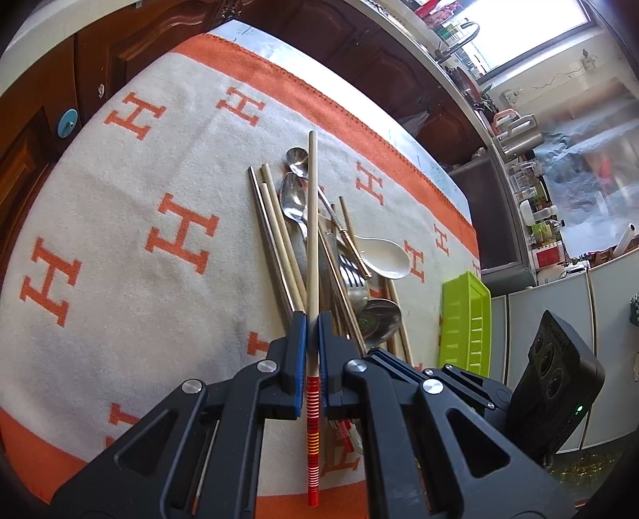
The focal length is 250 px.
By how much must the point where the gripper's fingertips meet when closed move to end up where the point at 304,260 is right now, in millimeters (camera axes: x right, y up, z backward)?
(-7, 27, -72)

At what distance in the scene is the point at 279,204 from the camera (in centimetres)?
19.9

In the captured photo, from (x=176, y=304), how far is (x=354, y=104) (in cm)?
36.7

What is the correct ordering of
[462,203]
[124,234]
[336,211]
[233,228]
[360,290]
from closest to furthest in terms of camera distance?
[124,234] < [233,228] < [360,290] < [336,211] < [462,203]

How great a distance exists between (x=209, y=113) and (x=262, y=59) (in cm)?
14.1

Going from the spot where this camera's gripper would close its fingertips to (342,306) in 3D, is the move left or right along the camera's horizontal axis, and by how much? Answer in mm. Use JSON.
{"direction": "right", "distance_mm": 23}

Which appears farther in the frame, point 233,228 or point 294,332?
point 233,228

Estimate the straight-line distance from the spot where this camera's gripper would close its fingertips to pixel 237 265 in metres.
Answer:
0.070

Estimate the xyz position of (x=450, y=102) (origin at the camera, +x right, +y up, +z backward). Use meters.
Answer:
(0.566, 0.615, -0.761)

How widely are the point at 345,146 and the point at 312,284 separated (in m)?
0.212

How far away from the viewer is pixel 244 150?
196 millimetres

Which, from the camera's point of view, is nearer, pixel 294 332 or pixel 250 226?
pixel 294 332

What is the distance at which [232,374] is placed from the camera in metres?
0.144

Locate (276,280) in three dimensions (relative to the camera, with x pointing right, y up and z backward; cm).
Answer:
(-2.7, -2.3, -18.3)

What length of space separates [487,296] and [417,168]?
257 millimetres

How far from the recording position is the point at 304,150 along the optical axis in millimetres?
224

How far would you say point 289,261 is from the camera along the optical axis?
191mm

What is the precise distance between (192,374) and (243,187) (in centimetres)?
14.4

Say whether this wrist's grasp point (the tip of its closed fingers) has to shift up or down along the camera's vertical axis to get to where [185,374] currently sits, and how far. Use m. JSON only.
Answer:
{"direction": "down", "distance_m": 0.043}

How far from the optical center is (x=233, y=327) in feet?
0.508

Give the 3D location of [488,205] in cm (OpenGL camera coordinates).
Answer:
(71.6, 18.4, -80.9)

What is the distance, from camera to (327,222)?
8.70 inches

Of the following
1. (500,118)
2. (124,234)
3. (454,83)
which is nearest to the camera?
(124,234)

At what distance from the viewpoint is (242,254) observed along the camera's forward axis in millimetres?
173

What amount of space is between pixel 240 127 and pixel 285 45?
0.243m

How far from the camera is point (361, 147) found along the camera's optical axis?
0.301 m
